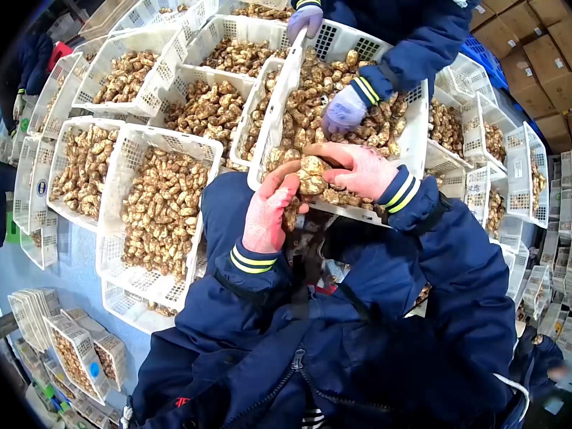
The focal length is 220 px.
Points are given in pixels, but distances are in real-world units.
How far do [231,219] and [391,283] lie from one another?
1.199 feet

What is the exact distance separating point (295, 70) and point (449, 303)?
54.5 cm

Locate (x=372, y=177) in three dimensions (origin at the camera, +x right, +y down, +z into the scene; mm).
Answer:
(108, -47, 259)

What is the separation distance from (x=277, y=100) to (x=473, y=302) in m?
0.483

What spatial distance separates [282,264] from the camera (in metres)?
0.474

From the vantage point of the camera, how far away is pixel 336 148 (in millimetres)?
280

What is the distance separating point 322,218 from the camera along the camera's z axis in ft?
2.928

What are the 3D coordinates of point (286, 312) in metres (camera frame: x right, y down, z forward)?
(-0.001, 0.173, 0.361)

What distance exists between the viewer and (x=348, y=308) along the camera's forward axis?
0.362m

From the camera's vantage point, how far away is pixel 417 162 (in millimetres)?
423

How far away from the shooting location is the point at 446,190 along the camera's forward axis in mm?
882

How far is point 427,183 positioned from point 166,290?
69.4 centimetres

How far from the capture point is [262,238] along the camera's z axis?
29.1 cm

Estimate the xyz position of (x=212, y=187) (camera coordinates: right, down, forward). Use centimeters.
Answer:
(-14.2, -5.1, 40.9)

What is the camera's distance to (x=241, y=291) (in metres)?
0.290

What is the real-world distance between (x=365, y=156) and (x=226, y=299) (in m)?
0.263

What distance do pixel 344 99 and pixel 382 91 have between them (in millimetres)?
87

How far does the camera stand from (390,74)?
0.343 m
